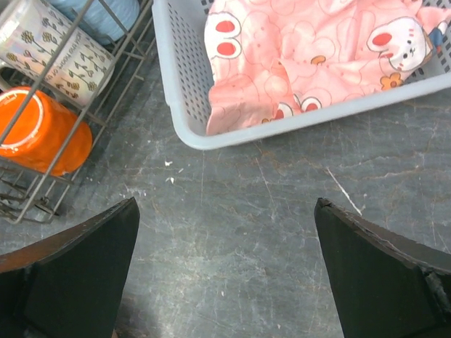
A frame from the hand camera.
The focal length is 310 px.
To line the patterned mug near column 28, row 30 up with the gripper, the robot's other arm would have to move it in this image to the right.
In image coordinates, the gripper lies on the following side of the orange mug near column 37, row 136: right.
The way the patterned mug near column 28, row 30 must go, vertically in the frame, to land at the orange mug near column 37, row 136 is down.
